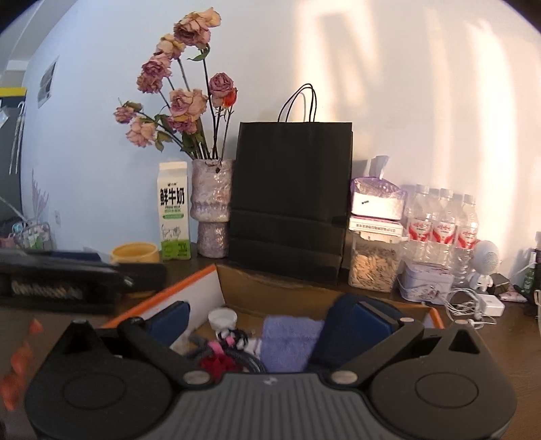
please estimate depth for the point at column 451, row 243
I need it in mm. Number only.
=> 460
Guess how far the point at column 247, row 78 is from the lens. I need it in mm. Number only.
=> 575
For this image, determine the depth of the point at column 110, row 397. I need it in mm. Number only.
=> 41
